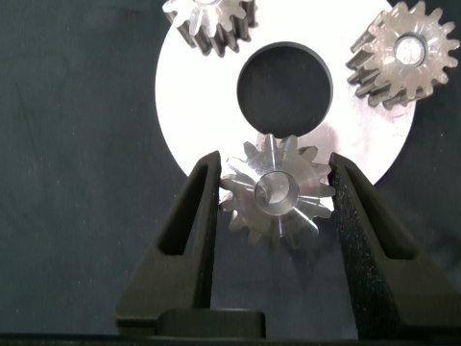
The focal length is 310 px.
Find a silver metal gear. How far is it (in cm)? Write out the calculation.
Location: (402, 48)
Endpoints: (375, 19), (431, 94)
Size in pixels = √((431 - 375)² + (94 - 19)²) = 94 px
Actual size ≈ 4.0 cm
Depth = focal length · actual size / size in pixels = 310 · 4.0 / 94 = 13.2 cm
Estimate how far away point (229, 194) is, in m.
0.118
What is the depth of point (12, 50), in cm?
17.3
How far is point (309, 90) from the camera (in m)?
0.171
